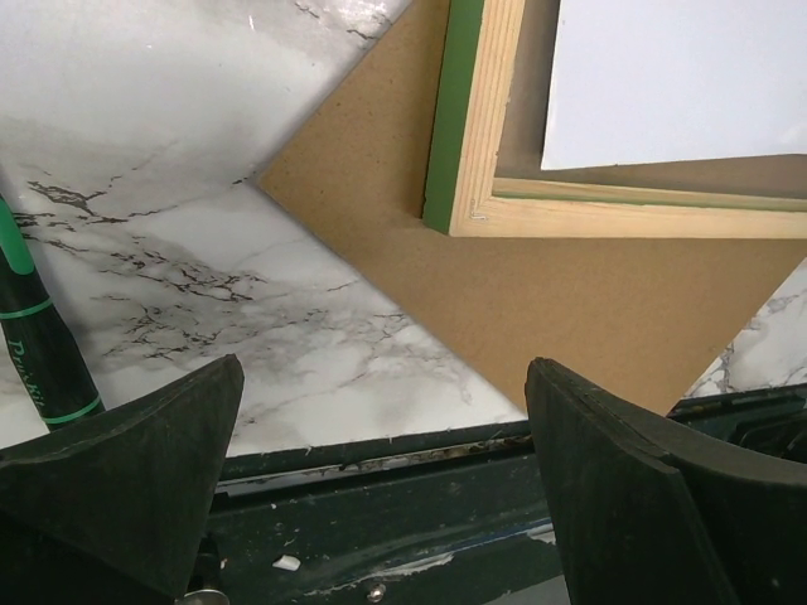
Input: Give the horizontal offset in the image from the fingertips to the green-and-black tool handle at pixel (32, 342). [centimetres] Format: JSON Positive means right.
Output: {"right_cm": -10.1}
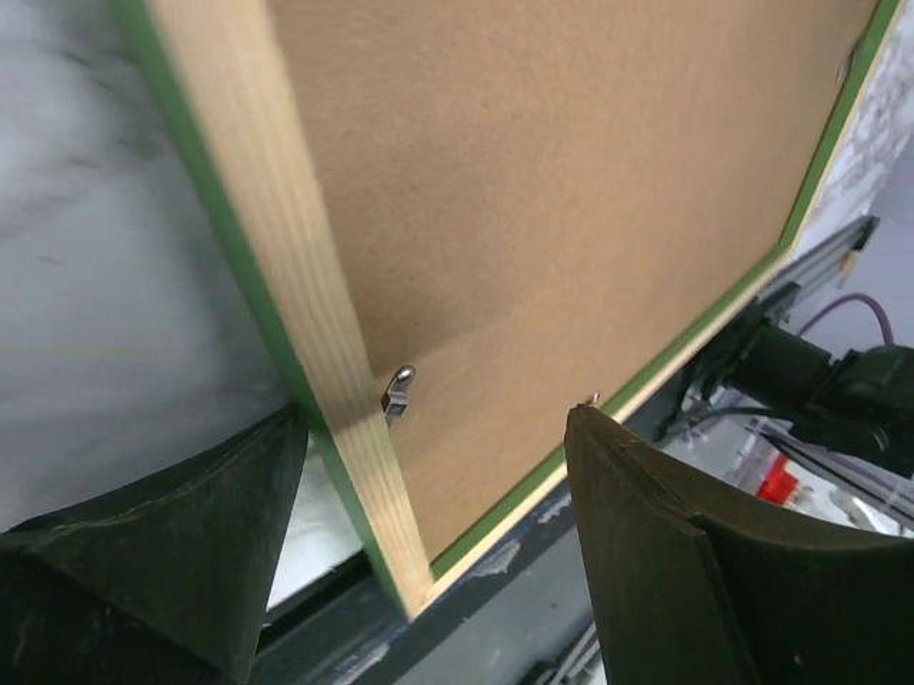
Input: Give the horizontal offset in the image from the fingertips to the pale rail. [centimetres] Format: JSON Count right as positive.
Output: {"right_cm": -2.7}
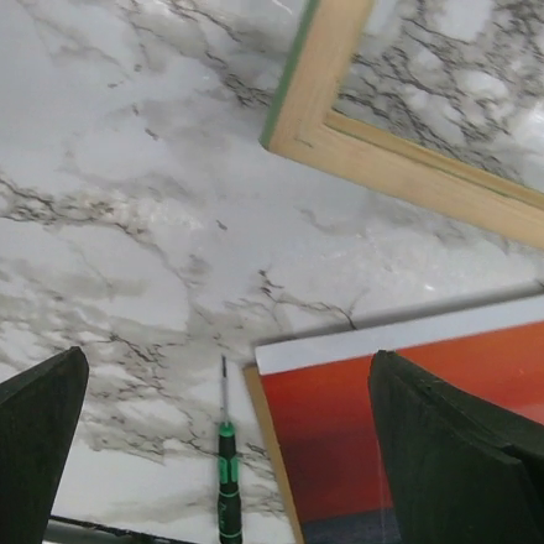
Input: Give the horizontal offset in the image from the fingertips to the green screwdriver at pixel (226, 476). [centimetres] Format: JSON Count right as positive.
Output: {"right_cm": -0.8}
